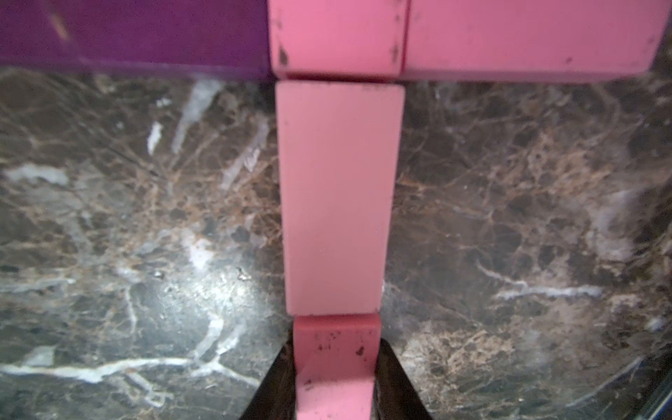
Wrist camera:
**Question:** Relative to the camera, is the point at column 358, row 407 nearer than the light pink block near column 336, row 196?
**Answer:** No

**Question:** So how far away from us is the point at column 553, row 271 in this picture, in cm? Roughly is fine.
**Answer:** 9 centimetres from the camera.

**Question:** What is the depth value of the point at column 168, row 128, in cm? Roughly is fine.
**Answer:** Estimated at 7 centimetres.

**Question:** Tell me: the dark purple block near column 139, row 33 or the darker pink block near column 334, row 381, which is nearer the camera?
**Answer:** The dark purple block is closer to the camera.

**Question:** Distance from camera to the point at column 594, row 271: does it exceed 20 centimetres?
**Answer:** No

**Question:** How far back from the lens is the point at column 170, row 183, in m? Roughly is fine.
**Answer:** About 0.07 metres.

